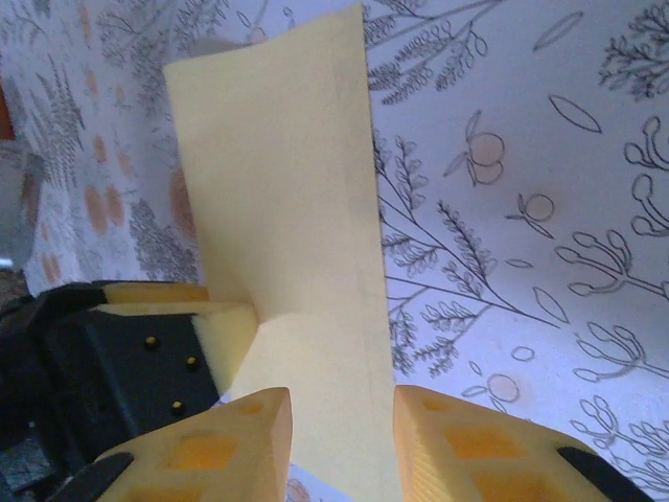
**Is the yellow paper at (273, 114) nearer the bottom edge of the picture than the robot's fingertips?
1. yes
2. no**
2

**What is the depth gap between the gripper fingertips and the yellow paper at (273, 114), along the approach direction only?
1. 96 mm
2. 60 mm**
1

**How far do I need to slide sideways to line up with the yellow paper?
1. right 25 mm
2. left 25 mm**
2

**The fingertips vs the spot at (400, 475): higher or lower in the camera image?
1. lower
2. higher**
2

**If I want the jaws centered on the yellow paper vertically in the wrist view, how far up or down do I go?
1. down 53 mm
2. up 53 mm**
2

